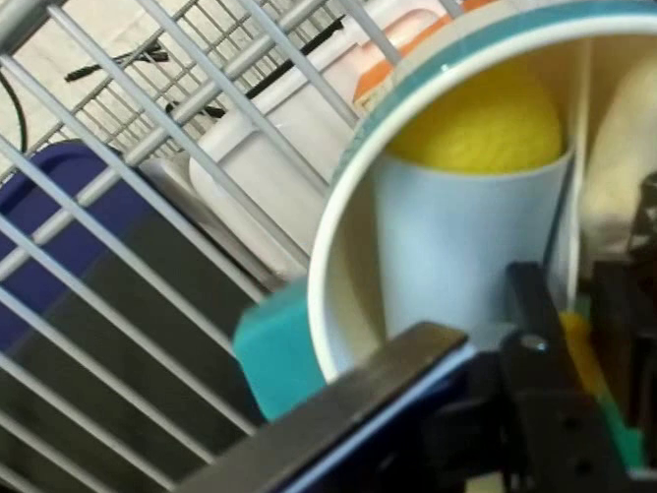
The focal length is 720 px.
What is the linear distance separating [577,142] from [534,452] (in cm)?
8.5

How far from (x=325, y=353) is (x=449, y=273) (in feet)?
0.12

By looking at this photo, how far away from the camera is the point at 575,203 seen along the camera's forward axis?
159mm

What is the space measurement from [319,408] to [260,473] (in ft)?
0.05

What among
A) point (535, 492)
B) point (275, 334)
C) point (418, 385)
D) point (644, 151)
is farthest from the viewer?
point (275, 334)

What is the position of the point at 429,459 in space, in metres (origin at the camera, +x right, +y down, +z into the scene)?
(0.017, 0.035, 0.117)

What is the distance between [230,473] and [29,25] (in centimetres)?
15.5

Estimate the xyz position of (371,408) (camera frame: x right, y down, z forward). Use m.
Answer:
(0.007, 0.024, 0.108)

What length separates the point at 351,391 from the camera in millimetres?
114

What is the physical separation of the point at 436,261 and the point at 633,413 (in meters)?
0.06

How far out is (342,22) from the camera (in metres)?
0.61

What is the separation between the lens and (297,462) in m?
0.10

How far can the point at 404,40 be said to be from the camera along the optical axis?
595 mm

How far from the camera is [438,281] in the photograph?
0.571ft

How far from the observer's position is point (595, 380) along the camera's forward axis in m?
0.11

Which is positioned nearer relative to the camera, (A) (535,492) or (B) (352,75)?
(A) (535,492)

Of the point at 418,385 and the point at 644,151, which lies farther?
the point at 644,151

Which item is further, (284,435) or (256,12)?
(256,12)

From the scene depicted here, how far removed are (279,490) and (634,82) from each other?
0.11 m

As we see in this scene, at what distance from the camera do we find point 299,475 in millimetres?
96

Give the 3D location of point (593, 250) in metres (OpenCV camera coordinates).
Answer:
(0.062, 0.001, 0.163)

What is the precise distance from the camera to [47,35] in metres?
0.97

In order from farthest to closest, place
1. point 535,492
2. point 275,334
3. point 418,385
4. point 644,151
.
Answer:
point 275,334, point 644,151, point 418,385, point 535,492
